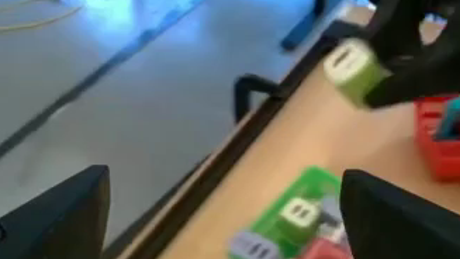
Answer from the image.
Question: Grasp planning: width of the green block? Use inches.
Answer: About 1.5 in across.

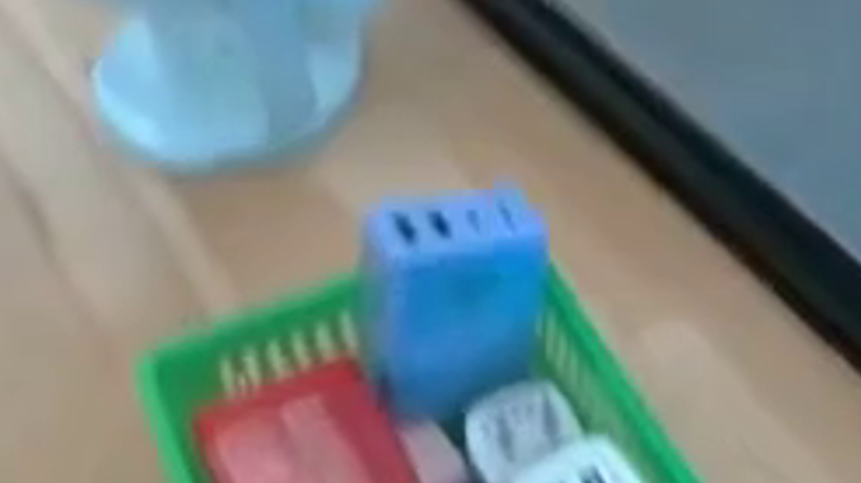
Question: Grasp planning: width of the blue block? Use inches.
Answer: About 1.9 in across.

